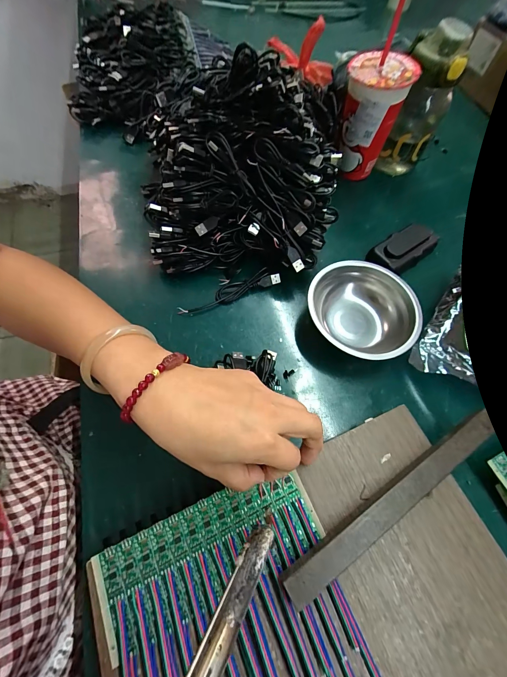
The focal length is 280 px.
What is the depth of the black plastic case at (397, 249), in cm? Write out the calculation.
Edges: (378, 265), (430, 229)
True size ~ 8.9 cm
Size in the image = sqrt((430 - 378)**2 + (265 - 229)**2) = 63 px
Depth = focal length * true size / size in the image = 280 * 8.9 / 63 = 39.6 cm
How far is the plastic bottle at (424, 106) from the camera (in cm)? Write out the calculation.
Edges: (450, 16), (402, 174)
True size ~ 25.1 cm
Size in the image = sqrt((450 - 402)**2 + (174 - 16)**2) = 165 px
Depth = focal length * true size / size in the image = 280 * 25.1 / 165 = 42.6 cm
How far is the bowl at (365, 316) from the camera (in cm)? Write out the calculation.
Edges: (308, 311), (422, 312)
True size ~ 13.6 cm
Size in the image = sqrt((422 - 308)**2 + (312 - 311)**2) = 114 px
Depth = focal length * true size / size in the image = 280 * 13.6 / 114 = 33.4 cm
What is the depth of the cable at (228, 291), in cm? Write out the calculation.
Edges: (178, 313), (277, 272)
True size ~ 13.5 cm
Size in the image = sqrt((277 - 178)**2 + (313 - 272)**2) = 107 px
Depth = focal length * true size / size in the image = 280 * 13.5 / 107 = 35.3 cm
